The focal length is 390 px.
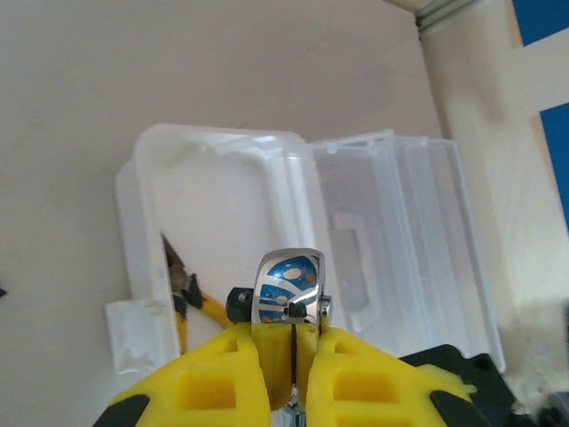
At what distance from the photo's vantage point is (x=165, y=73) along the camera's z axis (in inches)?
13.21

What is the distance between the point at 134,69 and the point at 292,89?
17.9 cm

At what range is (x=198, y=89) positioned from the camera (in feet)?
1.164

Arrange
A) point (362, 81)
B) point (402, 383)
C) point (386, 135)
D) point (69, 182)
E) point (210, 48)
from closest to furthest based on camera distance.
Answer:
point (402, 383) < point (69, 182) < point (386, 135) < point (210, 48) < point (362, 81)

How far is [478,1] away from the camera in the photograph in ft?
2.169

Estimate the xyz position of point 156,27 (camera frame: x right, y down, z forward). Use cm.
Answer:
(-11.2, -16.4, 33.7)

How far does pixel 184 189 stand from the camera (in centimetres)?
32.7

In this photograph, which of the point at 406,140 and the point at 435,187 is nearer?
the point at 406,140

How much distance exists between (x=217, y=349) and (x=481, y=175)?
0.728 metres

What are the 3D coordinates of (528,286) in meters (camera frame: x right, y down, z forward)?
(0.419, 0.124, 0.664)

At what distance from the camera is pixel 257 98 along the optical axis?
1.313ft

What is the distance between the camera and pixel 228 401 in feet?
0.230

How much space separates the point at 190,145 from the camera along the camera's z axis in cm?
29.1

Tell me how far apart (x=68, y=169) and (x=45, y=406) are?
15.5 cm

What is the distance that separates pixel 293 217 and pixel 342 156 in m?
0.075

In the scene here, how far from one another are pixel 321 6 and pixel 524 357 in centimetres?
66.7

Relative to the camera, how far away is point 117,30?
12.33 inches

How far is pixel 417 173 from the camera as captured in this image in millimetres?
350

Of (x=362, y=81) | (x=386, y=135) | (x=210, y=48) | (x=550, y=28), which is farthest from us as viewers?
(x=550, y=28)

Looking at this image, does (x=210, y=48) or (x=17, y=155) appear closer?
(x=17, y=155)

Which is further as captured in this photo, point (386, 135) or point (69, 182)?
point (386, 135)

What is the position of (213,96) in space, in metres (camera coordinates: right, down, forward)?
(-0.067, -0.111, 0.364)

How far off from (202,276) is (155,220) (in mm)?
98
